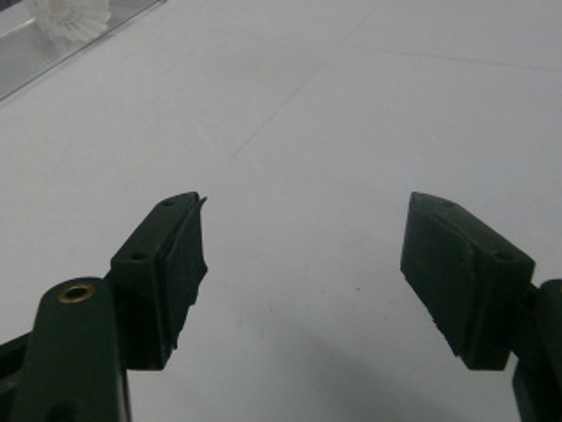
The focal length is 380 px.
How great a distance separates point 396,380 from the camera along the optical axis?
4.90 inches

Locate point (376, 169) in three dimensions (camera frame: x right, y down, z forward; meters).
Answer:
(0.047, -0.020, 0.190)

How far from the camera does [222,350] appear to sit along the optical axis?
0.464 feet

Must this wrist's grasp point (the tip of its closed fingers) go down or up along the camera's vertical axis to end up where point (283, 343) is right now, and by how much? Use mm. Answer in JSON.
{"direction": "down", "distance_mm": 40}

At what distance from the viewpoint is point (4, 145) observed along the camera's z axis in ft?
0.894

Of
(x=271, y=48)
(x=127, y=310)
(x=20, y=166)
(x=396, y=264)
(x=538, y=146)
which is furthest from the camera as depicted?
(x=271, y=48)

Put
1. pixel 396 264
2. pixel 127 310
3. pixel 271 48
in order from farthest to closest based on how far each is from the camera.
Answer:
pixel 271 48, pixel 396 264, pixel 127 310

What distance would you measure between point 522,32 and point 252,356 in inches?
10.42

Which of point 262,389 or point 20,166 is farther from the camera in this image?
point 20,166

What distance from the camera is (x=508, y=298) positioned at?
73mm

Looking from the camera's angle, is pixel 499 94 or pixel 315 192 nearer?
pixel 315 192

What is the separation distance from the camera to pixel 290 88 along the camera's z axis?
0.830 feet

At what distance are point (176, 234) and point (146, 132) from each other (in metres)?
0.186

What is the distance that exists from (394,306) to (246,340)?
5.6cm

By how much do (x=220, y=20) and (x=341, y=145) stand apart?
0.705 feet

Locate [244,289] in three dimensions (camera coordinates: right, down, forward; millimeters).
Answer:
(-15, 32, 157)

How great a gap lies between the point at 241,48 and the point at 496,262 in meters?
0.280

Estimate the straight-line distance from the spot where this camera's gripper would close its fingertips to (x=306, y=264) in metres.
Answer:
0.050

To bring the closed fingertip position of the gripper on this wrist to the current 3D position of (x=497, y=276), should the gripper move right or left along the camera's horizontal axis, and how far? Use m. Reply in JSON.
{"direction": "right", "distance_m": 0.034}

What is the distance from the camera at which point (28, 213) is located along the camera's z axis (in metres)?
0.215

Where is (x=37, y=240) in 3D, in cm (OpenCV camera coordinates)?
(-13.0, 1.6, 20.0)

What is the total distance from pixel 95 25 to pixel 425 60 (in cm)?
32.2

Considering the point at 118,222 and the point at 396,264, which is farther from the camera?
the point at 118,222

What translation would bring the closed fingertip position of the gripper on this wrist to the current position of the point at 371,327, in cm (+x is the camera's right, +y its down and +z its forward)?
(2.6, 3.3, 2.5)

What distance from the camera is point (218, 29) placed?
0.336 meters

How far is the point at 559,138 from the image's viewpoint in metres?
0.185

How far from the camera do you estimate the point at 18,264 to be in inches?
7.46
